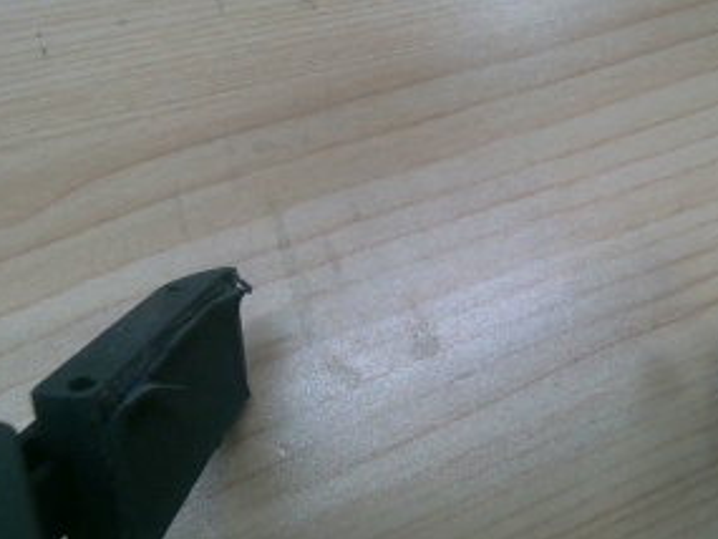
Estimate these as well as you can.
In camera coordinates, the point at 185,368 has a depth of 0.075 m.
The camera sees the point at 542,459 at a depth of 0.102 m.
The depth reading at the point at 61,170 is 0.128 m.
